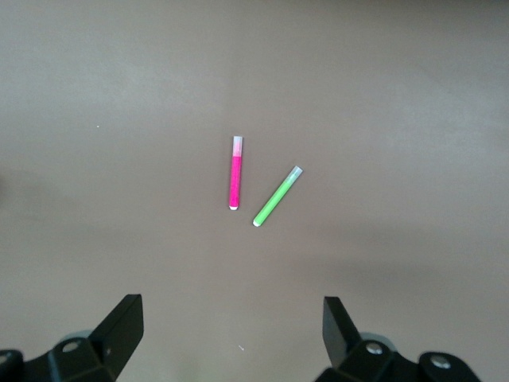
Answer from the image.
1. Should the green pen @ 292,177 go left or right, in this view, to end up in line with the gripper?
left
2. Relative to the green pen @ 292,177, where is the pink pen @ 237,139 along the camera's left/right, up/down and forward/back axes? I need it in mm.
left 98; up 66; back 5
